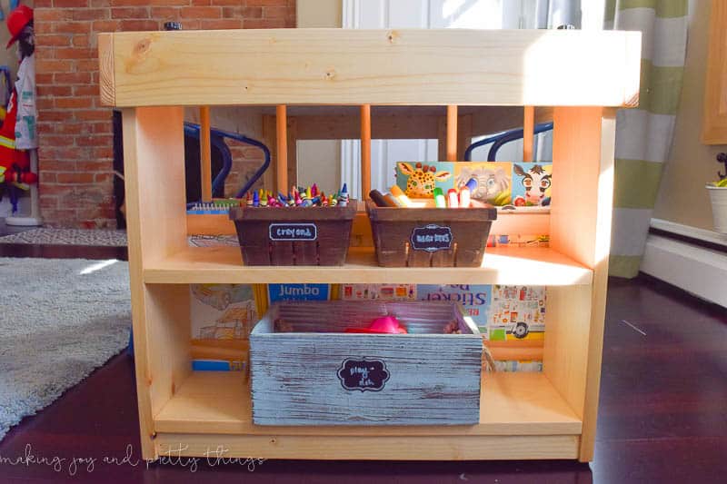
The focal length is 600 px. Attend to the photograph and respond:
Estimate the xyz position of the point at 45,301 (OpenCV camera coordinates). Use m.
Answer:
(-0.97, 0.18, 1.83)

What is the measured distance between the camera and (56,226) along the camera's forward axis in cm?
368

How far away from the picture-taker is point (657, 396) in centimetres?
116

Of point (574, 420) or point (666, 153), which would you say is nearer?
point (574, 420)

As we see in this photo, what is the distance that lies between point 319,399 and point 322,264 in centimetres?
20

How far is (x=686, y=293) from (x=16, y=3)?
401cm

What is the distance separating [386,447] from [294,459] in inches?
5.6

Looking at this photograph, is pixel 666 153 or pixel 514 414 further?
pixel 666 153

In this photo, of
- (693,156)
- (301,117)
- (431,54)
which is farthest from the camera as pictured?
(693,156)

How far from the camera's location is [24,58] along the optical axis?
3703 millimetres

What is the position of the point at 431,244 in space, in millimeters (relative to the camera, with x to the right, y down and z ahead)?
(98, 4, 869)

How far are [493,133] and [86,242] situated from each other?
2285mm

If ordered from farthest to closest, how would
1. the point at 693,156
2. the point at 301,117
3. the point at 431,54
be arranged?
the point at 693,156 → the point at 301,117 → the point at 431,54

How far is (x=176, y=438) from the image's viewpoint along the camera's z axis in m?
0.91

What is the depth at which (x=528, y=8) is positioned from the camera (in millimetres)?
3137

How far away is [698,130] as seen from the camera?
2205mm

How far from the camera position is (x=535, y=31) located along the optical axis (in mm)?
791

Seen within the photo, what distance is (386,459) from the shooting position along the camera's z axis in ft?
2.97

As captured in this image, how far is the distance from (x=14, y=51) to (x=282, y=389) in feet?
12.8

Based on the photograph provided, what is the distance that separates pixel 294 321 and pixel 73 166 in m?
3.15

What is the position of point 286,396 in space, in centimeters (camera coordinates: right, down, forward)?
(-11, 23, 87)

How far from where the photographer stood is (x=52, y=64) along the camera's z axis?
3.60 meters

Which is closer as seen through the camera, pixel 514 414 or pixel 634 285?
pixel 514 414
